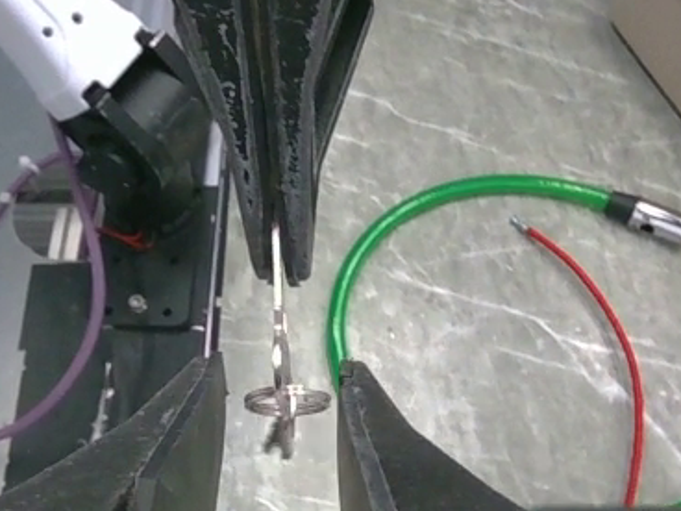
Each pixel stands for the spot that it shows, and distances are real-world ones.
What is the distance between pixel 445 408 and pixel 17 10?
13.64 inches

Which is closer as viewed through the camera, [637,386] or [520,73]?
[637,386]

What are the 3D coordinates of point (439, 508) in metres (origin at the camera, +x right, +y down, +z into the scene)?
(0.010, 0.025, 0.081)

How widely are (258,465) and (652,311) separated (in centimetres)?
28.9

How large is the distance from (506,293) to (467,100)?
17.0cm

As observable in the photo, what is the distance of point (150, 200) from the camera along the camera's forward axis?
525mm

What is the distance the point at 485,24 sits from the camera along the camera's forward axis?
0.685 metres

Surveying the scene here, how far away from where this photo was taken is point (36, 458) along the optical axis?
0.494 m

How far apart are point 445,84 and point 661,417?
11.87 inches

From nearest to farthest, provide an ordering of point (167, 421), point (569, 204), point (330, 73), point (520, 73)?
point (167, 421)
point (330, 73)
point (569, 204)
point (520, 73)

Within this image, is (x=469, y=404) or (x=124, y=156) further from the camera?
(x=469, y=404)

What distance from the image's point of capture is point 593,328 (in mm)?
553

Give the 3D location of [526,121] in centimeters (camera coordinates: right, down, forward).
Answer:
(14.5, -10.4, 63.8)

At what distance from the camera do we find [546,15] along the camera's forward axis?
2.272 ft

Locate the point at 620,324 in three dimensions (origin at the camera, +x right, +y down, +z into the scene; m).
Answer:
(0.190, 0.048, 0.552)

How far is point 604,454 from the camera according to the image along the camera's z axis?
51.1cm

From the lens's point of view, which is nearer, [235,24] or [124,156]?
[235,24]

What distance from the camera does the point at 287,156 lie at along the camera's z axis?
6.54 inches

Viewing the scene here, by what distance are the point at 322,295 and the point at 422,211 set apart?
0.100 m

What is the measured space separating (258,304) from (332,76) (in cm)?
37.0

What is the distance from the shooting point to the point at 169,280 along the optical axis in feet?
1.806

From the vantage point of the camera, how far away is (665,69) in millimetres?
634

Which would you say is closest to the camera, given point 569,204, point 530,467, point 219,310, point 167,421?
point 167,421
